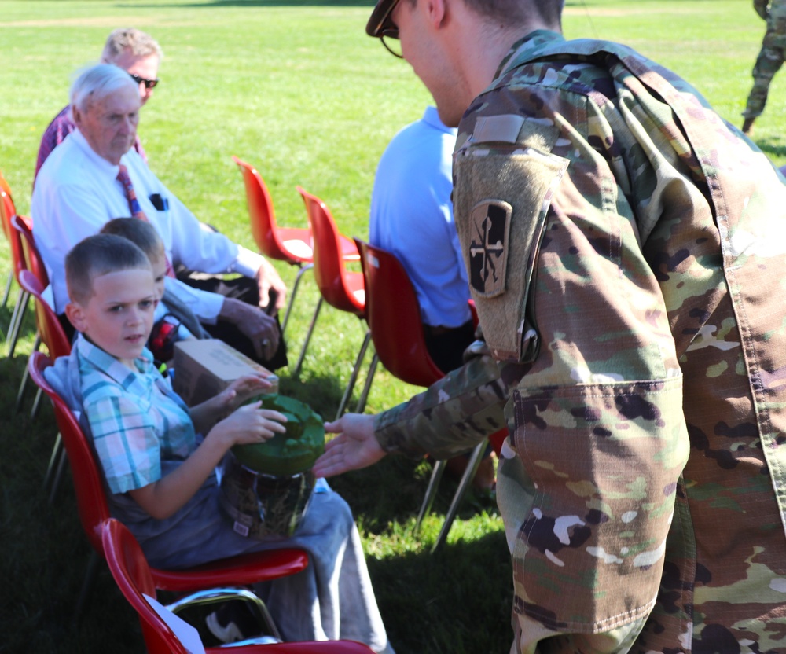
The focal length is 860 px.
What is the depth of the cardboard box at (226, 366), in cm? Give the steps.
Endpoints: (175, 392), (275, 375)
Real size ≈ 32.3 cm
Size in the image = sqrt((275 - 175)^2 + (392 - 375)^2) = 101 px
Depth = focal length * real size / size in the image = 860 * 32.3 / 101 = 275.0 cm
